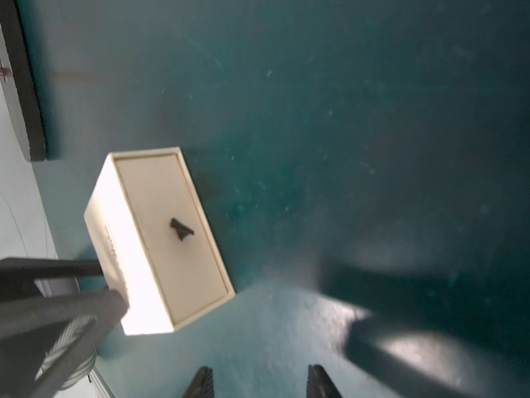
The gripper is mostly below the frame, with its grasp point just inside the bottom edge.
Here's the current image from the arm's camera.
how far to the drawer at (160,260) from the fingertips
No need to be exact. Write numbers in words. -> Seven centimetres
